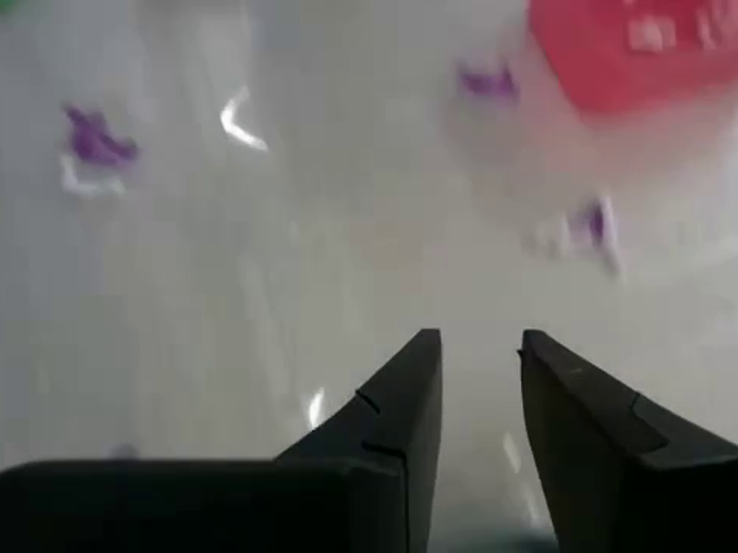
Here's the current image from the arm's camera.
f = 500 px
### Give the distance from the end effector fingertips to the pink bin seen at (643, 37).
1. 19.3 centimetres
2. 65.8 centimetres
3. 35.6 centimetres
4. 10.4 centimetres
3. 35.6 centimetres

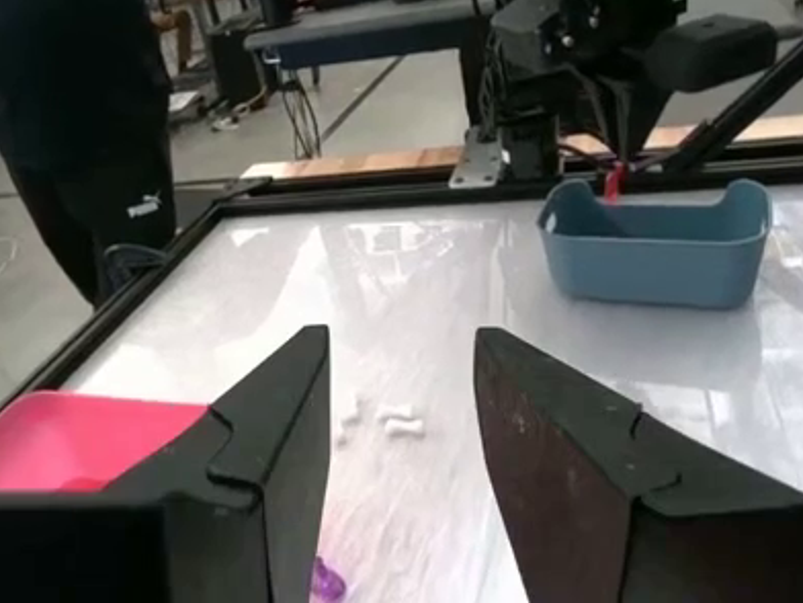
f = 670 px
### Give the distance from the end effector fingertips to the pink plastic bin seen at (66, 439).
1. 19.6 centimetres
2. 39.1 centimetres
2. 39.1 centimetres

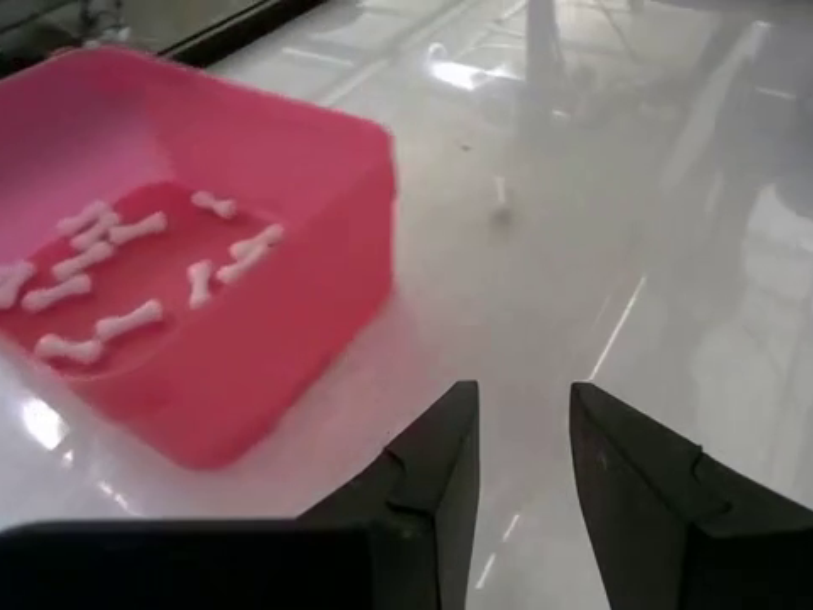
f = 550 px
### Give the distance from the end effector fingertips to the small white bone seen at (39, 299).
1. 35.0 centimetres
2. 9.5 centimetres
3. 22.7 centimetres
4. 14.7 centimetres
3. 22.7 centimetres

